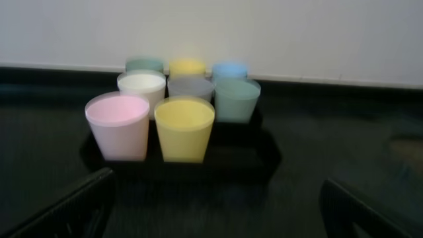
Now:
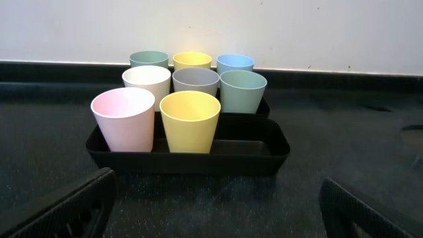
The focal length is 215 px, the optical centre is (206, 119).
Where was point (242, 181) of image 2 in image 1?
[235, 189]
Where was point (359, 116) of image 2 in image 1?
[349, 125]
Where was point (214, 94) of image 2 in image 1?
[208, 103]
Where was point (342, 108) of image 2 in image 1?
[333, 117]
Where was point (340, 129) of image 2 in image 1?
[331, 137]
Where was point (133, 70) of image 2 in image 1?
[128, 77]
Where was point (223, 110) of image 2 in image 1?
[216, 120]
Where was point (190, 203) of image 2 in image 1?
[183, 211]
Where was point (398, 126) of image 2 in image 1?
[386, 135]
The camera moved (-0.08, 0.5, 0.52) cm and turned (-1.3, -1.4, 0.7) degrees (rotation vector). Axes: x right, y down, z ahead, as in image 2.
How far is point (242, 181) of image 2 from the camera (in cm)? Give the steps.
Match in image 1: (235, 189)
Lens distortion: small
Corrected for the turn = (235, 189) rotated by (1.3, 1.4, -0.7) degrees = (241, 183)
Parallax in y = 183 - 181 = 2 px, too small to triangulate
Depth by eye ~ 28.4 cm
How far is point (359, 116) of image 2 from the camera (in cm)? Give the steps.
Match in image 1: (349, 125)
Lens distortion: small
Corrected for the turn = (349, 125) rotated by (1.3, 1.4, -0.7) degrees = (357, 118)
Parallax in x = 357 - 359 = -2 px, too small to triangulate
Depth by eye ~ 44.1 cm
